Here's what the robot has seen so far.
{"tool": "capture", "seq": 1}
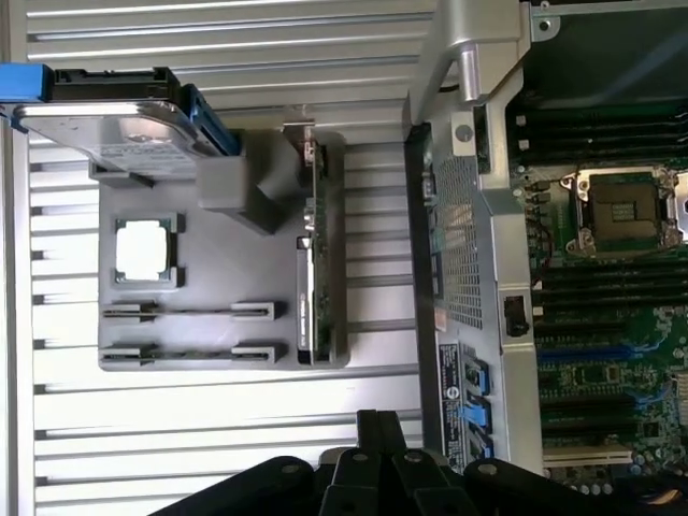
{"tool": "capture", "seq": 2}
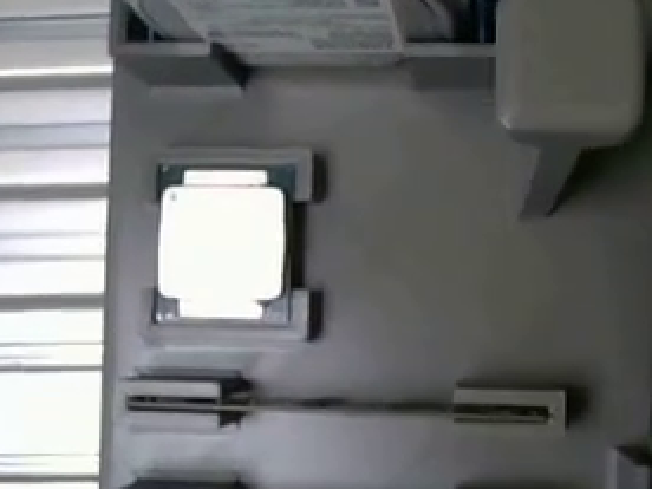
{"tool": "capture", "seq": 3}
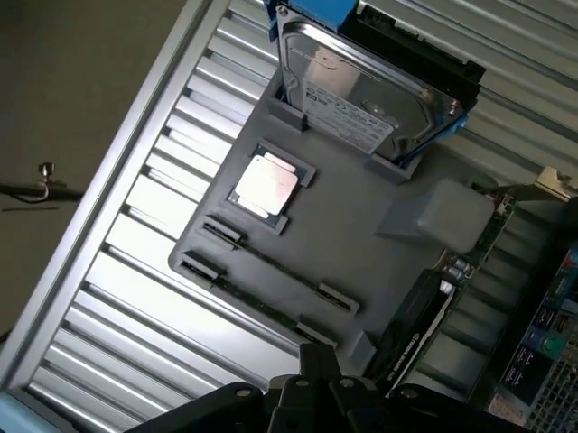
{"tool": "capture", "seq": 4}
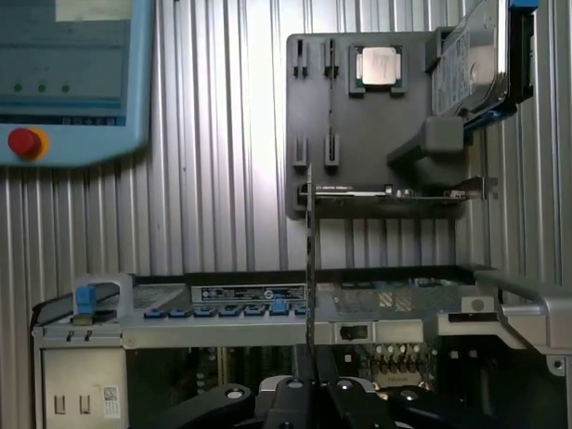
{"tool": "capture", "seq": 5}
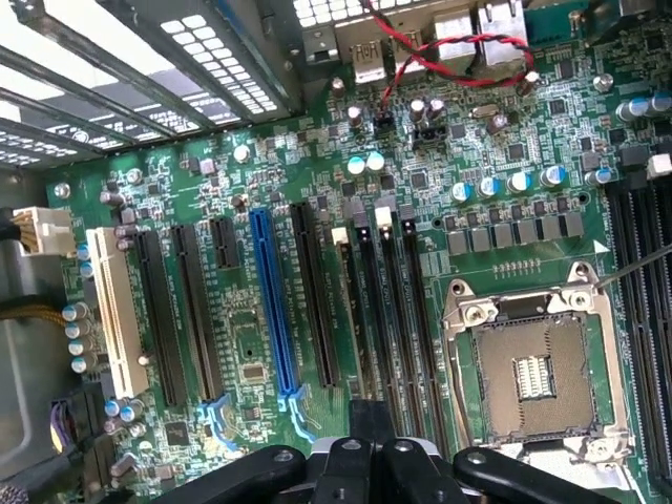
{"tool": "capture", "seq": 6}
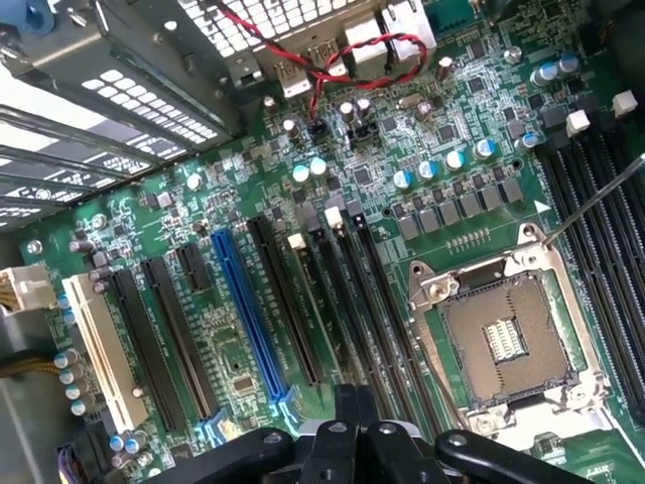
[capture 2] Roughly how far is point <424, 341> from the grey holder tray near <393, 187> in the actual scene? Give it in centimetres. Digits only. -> 5.4
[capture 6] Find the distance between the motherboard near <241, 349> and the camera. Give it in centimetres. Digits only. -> 21.3
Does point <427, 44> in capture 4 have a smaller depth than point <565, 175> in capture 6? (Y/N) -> N
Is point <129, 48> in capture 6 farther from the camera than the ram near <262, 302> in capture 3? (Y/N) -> N
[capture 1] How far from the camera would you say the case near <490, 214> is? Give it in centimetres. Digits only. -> 20.8
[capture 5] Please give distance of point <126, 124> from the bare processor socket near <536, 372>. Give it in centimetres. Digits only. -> 22.0
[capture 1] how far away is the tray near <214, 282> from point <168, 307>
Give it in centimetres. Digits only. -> 4.7
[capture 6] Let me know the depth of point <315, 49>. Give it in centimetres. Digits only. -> 18.4
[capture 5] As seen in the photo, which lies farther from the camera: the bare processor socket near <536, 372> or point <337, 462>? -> bare processor socket near <536, 372>
